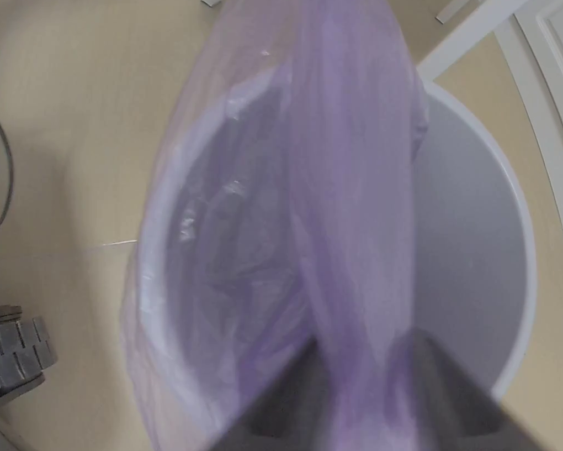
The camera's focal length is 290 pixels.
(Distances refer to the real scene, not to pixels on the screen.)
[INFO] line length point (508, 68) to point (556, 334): 0.67 m
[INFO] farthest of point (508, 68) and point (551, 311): point (508, 68)
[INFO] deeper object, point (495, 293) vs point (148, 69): point (148, 69)
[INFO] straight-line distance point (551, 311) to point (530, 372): 0.14 m
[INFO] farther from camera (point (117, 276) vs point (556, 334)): point (556, 334)
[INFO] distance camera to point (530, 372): 0.40 m
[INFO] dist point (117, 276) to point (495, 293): 0.38 m
